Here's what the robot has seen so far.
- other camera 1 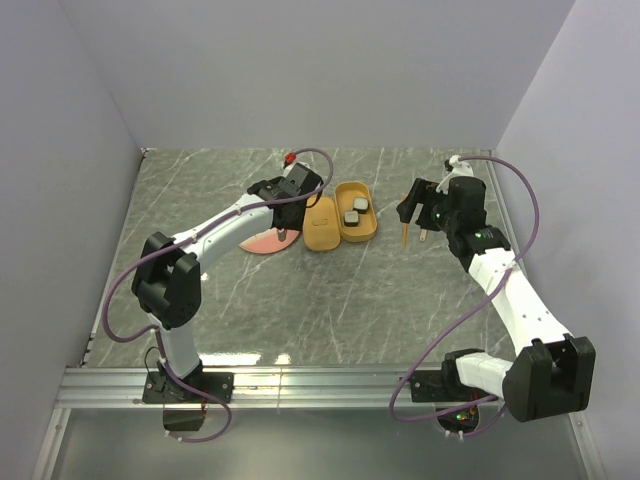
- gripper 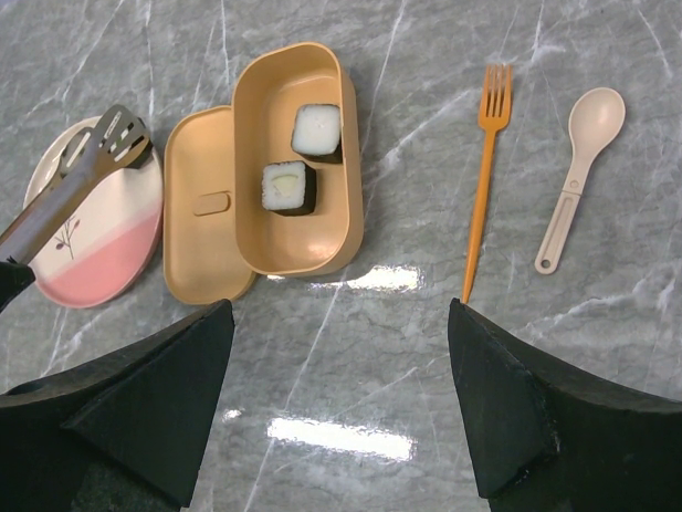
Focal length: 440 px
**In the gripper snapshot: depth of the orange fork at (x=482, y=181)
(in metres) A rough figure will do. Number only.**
0.32

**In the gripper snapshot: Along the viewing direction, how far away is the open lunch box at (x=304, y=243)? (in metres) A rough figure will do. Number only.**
0.37

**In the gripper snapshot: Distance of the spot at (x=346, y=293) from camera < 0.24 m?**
no

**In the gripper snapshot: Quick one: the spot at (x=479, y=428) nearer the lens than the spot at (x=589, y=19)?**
yes

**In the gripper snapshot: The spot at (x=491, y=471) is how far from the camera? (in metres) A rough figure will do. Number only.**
0.10

